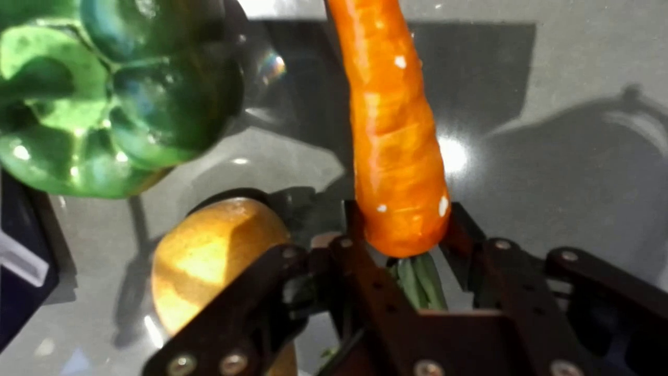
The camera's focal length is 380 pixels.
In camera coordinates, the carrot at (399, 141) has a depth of 14.1 centimetres.
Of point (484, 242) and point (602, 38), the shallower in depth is point (484, 242).
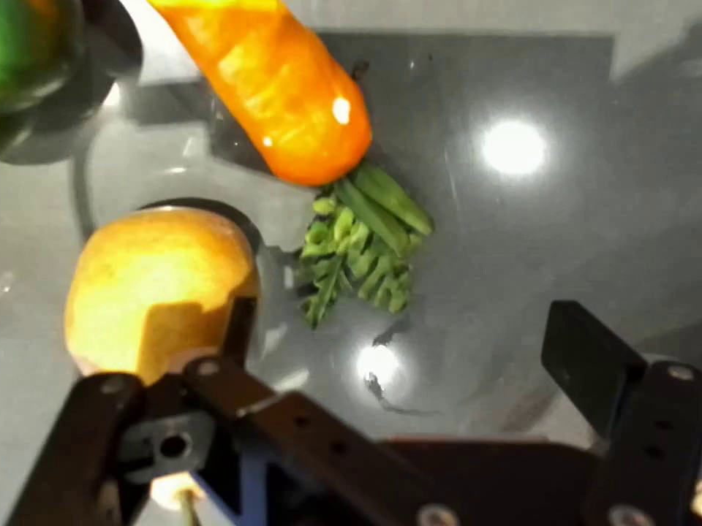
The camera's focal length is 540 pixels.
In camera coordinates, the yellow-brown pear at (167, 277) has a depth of 15.6 centimetres.
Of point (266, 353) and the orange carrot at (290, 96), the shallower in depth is the orange carrot at (290, 96).
